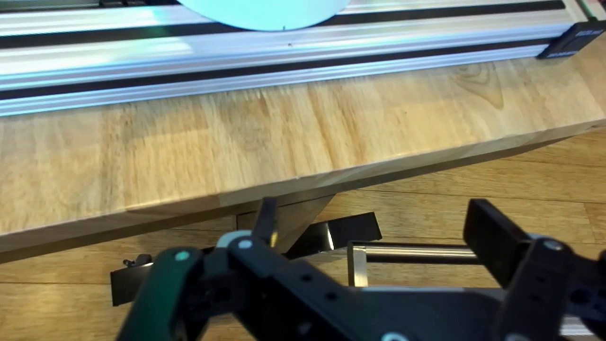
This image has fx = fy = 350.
Measure how far the surface at column 172, row 253 and the surface at column 585, row 102 are from each other.
Answer: roughly 33 centimeters
Could you tell me how far apart the surface at column 545, row 281 and the surface at column 585, row 130 really are?
Answer: That's roughly 28 centimeters.
I'm trying to tell which is farther from the camera, the surface at column 56, row 97 or the surface at column 585, row 130.
Answer: the surface at column 585, row 130
what is distance between the surface at column 56, row 97 and the surface at column 378, row 155
Answer: I'd say 19 centimeters.
Range to the surface at column 585, row 102?
Answer: Its depth is about 28 centimeters.
Does the surface at column 545, row 281 sit beyond the 6 centimeters mark from the camera?
Answer: yes
Less than 8.2 centimeters between the lens and the surface at column 95, row 83?
Answer: no
